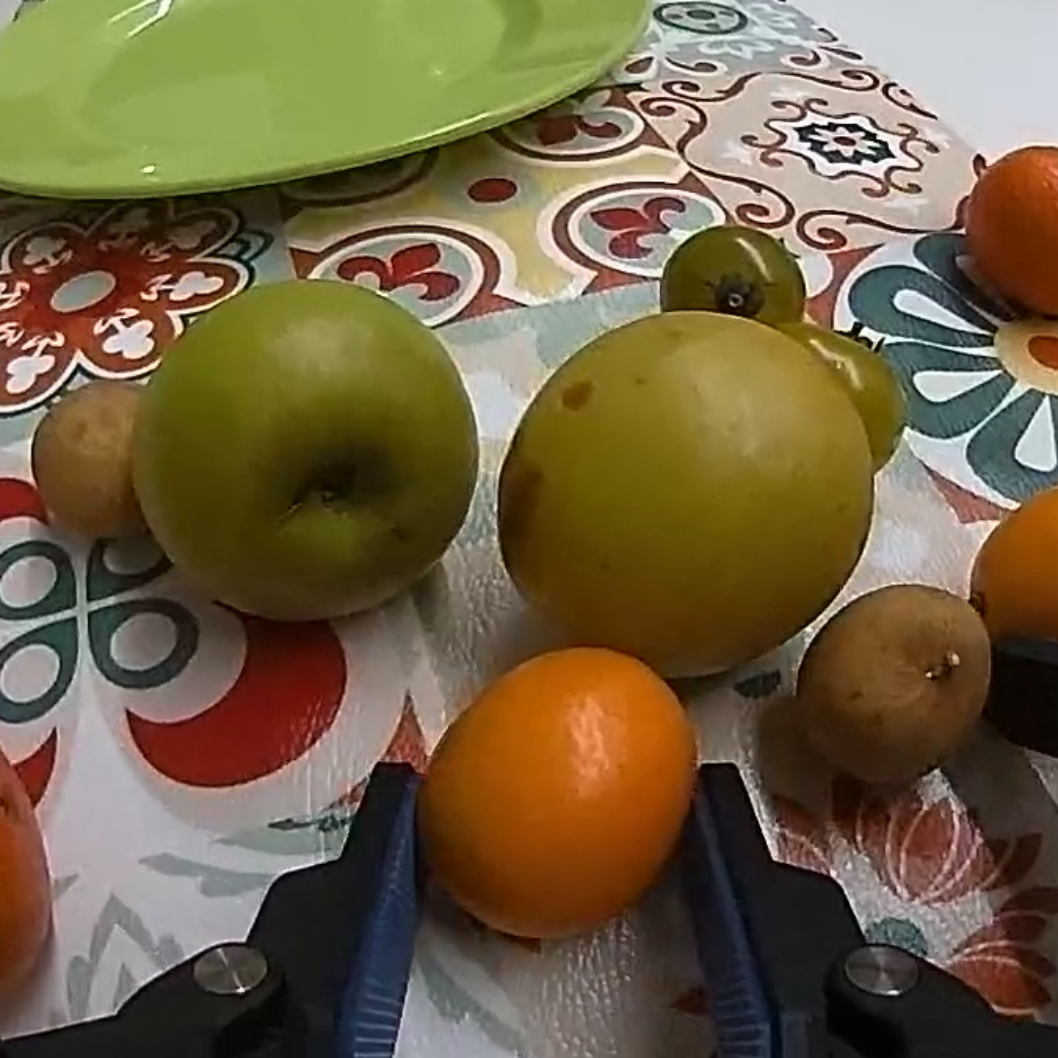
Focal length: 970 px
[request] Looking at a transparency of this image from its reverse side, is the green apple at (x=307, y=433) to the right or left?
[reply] right
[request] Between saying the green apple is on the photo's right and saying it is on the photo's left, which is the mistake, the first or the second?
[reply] the first
